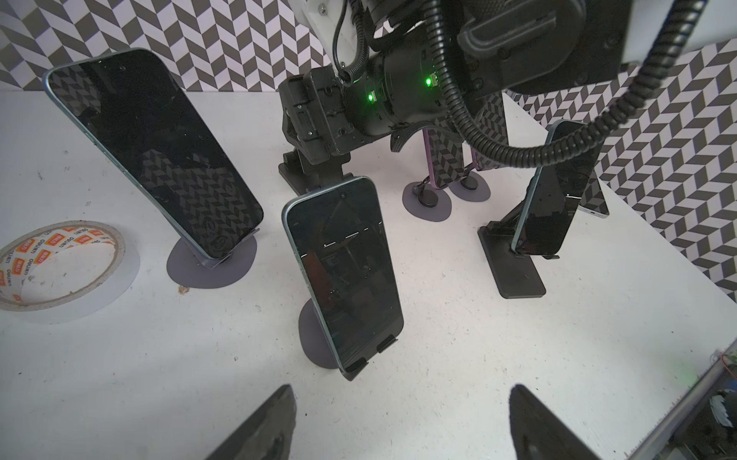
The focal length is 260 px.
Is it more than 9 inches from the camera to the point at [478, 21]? No
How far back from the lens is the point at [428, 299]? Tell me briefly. 12.7 inches from the camera.
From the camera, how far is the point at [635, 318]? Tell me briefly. The depth is 15.0 inches.
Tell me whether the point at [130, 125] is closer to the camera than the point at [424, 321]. Yes
